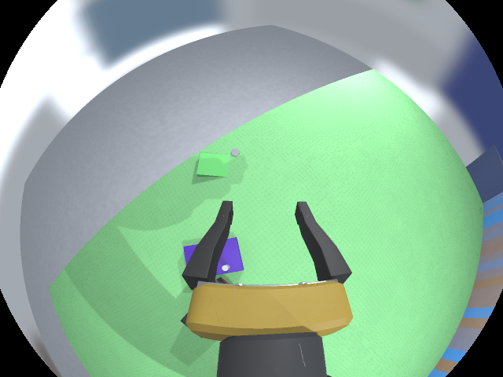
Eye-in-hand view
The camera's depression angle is 67 deg.
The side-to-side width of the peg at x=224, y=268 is 9 millimetres.
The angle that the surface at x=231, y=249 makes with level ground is 0 deg.
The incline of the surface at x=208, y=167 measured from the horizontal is 10 deg.
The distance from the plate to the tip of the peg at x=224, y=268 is 21 millimetres.
